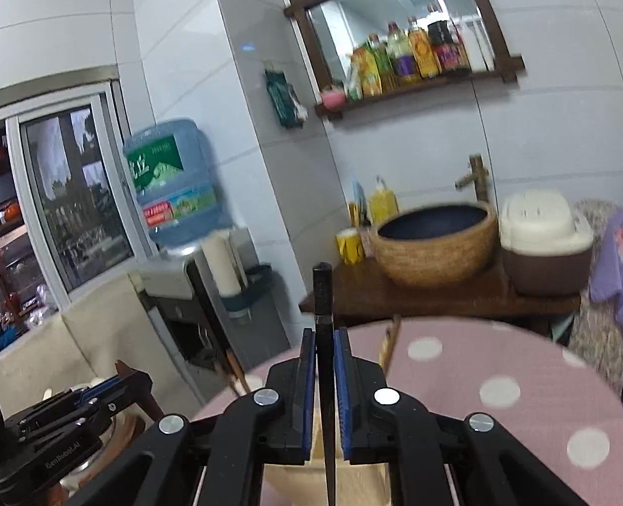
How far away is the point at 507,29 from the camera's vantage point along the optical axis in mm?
647

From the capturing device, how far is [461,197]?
99.0cm

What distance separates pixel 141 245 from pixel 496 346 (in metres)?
1.157

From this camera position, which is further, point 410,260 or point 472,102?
point 472,102

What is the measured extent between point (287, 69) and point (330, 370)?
1123 millimetres

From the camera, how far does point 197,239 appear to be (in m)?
0.917

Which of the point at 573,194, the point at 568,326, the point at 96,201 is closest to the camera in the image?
the point at 568,326

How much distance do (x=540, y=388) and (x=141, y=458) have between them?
0.528 metres

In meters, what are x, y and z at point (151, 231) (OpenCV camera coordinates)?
(-0.511, -0.070, 0.889)

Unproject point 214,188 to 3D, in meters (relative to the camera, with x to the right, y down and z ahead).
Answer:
(-0.339, -0.225, 1.019)

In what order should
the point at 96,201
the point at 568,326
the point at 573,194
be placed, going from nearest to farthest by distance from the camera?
the point at 568,326
the point at 573,194
the point at 96,201

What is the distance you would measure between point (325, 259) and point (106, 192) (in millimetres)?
871

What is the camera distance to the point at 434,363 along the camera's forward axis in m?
0.511

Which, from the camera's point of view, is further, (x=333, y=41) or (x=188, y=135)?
(x=333, y=41)

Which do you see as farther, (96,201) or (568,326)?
(96,201)

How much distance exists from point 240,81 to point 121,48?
689 millimetres

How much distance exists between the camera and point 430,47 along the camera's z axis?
2.469 feet

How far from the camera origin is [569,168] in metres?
0.730

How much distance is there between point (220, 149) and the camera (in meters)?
0.937

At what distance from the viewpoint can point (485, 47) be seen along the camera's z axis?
67.8cm

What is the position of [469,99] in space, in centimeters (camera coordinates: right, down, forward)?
(51.8, -51.5, 83.4)

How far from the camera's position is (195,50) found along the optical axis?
0.824m

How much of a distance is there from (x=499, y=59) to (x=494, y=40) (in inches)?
2.90
